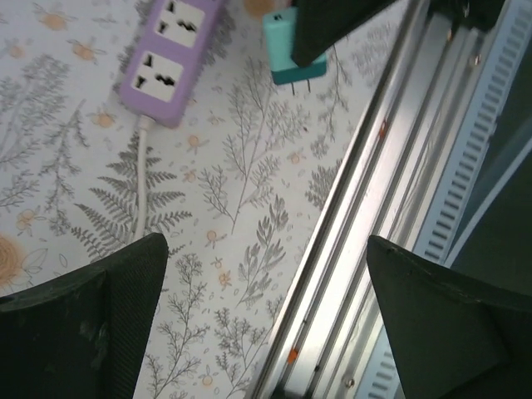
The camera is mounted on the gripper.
<question>Is the gripper to the left or right of the purple power strip in the image?</question>
<answer>Right</answer>
<question>With the purple power strip as reference, answer right or left: where is the plug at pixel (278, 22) in the image?</question>
<answer>Right</answer>
<question>fingertips short of the purple power strip after moving the gripper 10 cm forward?</question>
<answer>Yes</answer>
